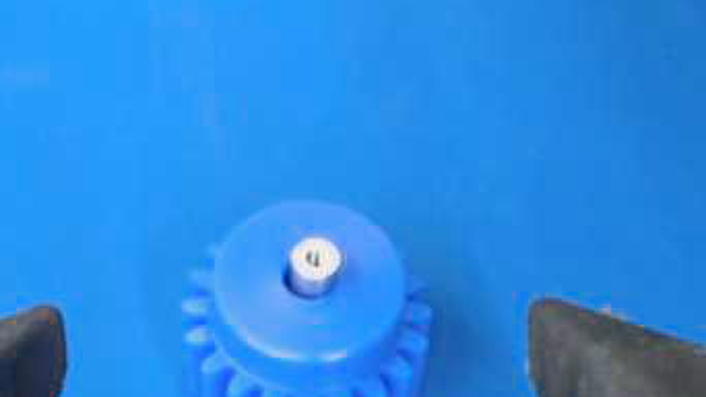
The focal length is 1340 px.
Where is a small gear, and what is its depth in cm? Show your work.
Position in the image: (306, 315)
Opposite edges: (184, 336), (428, 336)
Apparent span = 428 - 184 = 244 px
Real span ~ 6.2 cm
Depth = focal length * real span / apparent span = 1340 * 6.2 / 244 = 34.0 cm
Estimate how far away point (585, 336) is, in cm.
13.3
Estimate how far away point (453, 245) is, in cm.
39.4
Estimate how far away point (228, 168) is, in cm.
40.8
